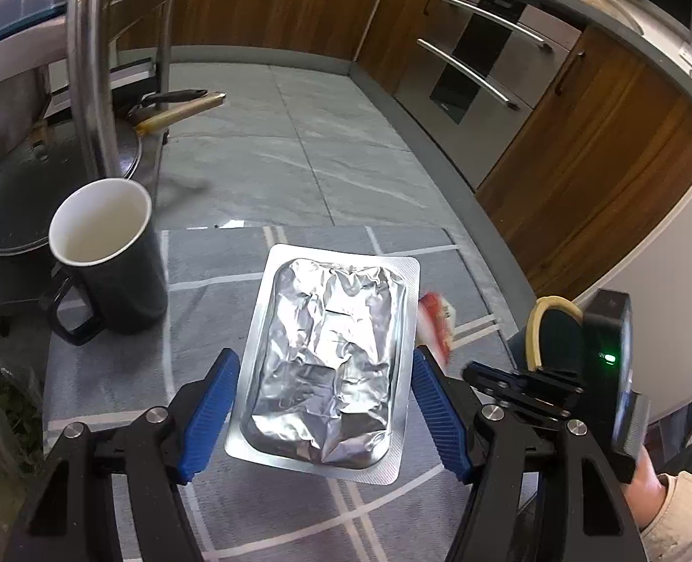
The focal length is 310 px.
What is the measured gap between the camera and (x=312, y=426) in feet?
0.326

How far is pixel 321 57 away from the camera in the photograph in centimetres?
125.4

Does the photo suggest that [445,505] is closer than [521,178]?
Yes

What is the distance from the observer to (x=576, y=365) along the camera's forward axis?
1.138ft

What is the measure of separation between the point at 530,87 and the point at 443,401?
86.6cm

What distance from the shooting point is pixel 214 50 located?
103.5 centimetres

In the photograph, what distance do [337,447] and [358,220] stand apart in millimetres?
699

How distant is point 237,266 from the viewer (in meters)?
0.303

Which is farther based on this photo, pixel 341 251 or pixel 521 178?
pixel 521 178

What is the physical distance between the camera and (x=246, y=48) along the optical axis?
1.085 metres

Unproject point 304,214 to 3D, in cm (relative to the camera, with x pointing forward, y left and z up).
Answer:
(71.2, 9.8, 15.9)

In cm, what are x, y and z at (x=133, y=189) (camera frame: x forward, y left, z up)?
(17.6, 15.3, 6.7)

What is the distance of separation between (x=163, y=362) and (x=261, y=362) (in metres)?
0.173

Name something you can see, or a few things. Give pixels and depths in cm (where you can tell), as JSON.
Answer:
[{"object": "foil blister tray", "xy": [329, 366], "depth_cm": 10.9}, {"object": "sleeve", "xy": [678, 516]}]

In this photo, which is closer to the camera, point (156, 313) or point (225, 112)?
point (156, 313)

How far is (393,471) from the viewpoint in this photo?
0.099m

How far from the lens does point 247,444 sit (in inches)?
3.83

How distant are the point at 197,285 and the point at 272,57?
56.41 inches
